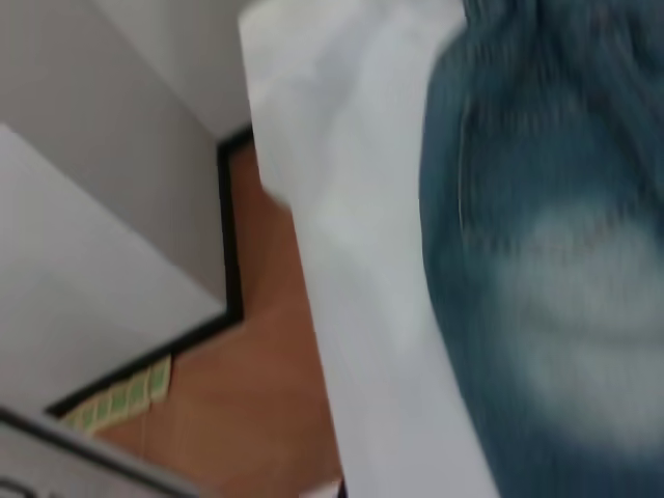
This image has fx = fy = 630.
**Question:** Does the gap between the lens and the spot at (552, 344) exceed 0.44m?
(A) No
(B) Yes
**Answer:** A

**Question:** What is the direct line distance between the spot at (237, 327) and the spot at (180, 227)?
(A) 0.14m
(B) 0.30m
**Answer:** B

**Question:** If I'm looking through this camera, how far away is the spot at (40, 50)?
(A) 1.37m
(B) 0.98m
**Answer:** A

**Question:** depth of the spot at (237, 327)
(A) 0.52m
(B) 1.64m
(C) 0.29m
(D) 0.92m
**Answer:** B

